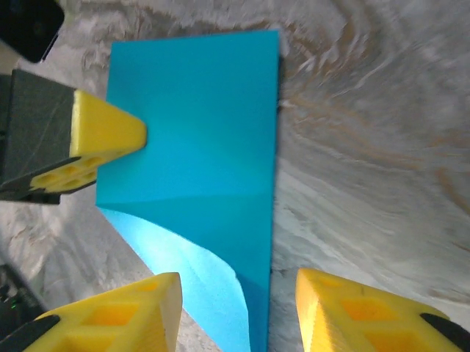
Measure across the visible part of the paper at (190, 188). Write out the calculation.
Real size ≈ 10.0 cm
Edge pixels: (98, 184), (272, 192)
Apparent size = √((272 - 98)² + (192 - 184)²) = 174 px
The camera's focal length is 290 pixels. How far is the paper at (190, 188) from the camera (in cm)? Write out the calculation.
Depth = focal length × real size / apparent size = 290 × 10.0 / 174 = 16.7 cm
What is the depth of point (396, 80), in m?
0.124
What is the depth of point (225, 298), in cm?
15.5
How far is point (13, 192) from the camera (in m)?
0.144
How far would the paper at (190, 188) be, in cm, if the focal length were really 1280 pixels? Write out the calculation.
Depth = focal length × real size / apparent size = 1280 × 10.0 / 174 = 73.6 cm
